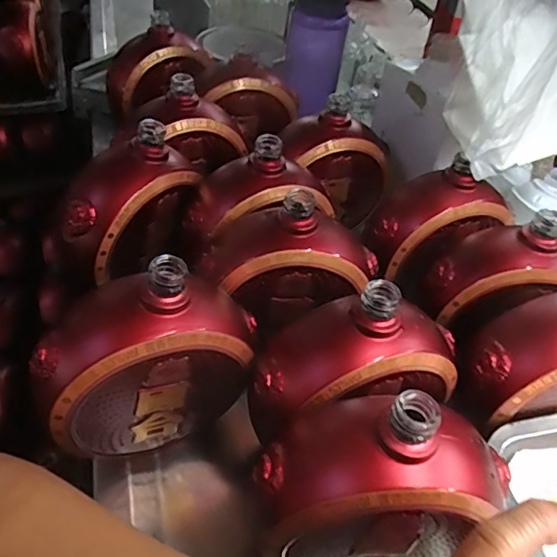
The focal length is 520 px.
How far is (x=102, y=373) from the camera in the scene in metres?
0.284

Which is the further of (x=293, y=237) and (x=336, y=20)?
(x=336, y=20)

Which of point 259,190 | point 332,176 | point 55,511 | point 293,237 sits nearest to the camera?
point 55,511

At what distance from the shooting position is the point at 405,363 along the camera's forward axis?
306 millimetres

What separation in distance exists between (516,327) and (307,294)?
150 millimetres

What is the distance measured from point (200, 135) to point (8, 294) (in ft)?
1.635

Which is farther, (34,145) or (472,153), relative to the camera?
(34,145)

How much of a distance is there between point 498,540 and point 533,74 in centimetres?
31.3

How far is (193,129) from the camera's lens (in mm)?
492

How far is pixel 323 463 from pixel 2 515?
152 mm

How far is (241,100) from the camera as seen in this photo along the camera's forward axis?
1.903 feet

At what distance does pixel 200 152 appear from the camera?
0.515 metres

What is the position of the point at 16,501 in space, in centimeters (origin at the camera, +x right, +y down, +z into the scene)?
(-10.8, 9.2, 21.5)

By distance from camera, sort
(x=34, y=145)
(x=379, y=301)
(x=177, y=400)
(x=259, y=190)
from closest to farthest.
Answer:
(x=379, y=301)
(x=177, y=400)
(x=259, y=190)
(x=34, y=145)

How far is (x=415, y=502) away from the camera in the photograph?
0.794 ft

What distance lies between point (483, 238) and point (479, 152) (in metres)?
0.073

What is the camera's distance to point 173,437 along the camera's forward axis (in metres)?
0.362

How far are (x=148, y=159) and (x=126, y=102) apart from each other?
0.867ft

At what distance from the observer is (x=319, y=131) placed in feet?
1.660

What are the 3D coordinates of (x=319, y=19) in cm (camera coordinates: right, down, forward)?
(5.0, -31.7, 63.5)

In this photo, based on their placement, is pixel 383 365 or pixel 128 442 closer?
pixel 383 365

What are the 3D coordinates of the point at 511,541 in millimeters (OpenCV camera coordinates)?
(76, 86, 170)

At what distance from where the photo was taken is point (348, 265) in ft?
1.234
